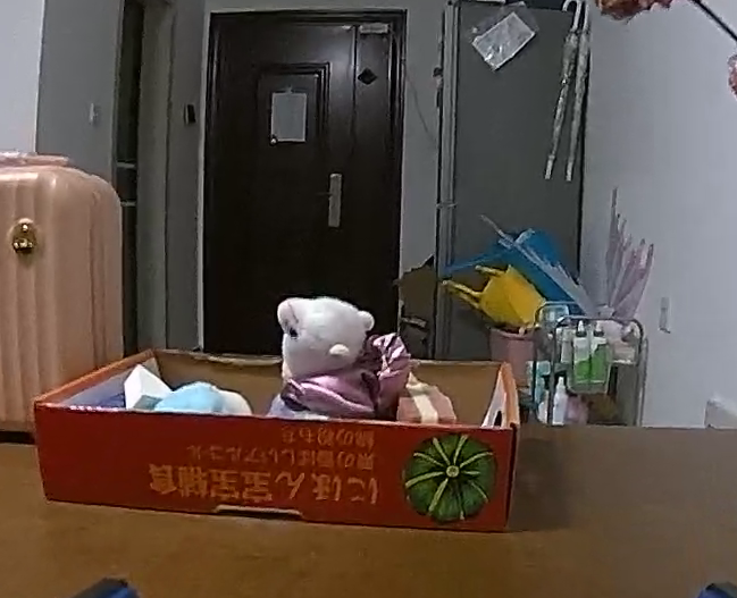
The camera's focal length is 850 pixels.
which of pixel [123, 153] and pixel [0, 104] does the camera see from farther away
pixel [123, 153]
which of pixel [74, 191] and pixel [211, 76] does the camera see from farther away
pixel [211, 76]
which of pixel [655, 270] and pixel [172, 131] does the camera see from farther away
pixel [172, 131]
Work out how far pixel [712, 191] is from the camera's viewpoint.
5.6 ft
